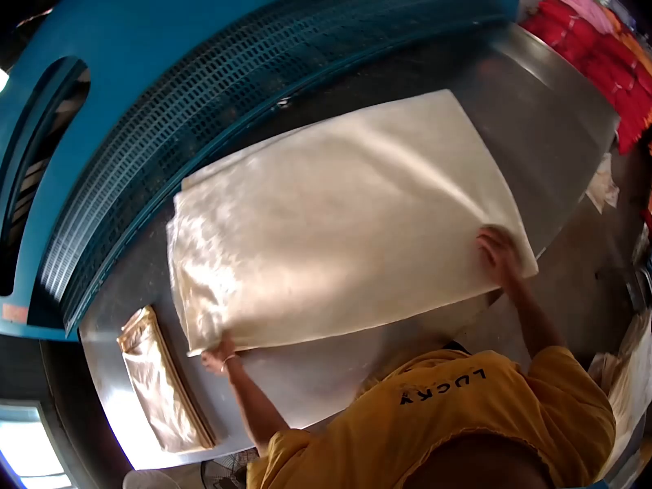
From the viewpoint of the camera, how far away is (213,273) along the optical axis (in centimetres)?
59.8

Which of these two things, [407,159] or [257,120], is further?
[257,120]

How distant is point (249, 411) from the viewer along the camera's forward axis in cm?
38.2

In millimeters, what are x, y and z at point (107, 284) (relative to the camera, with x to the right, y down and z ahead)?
(-961, 170, 777)

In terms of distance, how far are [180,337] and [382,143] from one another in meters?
0.78

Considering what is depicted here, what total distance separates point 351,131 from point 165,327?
0.80 meters

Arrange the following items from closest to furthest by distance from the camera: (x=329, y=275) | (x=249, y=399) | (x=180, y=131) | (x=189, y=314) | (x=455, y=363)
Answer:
1. (x=455, y=363)
2. (x=249, y=399)
3. (x=329, y=275)
4. (x=189, y=314)
5. (x=180, y=131)

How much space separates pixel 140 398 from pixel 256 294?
2.109 ft

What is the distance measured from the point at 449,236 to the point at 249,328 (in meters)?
0.51

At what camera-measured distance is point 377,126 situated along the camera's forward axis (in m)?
0.60

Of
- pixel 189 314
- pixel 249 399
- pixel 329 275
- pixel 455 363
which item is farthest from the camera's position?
pixel 189 314

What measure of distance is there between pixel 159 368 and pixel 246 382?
39.2cm

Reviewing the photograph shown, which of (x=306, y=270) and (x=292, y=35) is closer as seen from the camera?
(x=306, y=270)

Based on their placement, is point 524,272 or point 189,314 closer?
point 524,272

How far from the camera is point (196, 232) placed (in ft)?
2.12

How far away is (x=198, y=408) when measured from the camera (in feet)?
1.88

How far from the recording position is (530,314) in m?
0.34

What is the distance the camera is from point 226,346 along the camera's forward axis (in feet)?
1.66

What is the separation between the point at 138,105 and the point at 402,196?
0.88m

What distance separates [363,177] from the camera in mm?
585

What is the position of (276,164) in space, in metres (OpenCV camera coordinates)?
(-0.131, -0.209, 0.627)

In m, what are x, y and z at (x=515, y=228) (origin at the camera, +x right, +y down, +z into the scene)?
(0.432, -0.038, 0.452)

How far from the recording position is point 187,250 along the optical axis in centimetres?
64.8
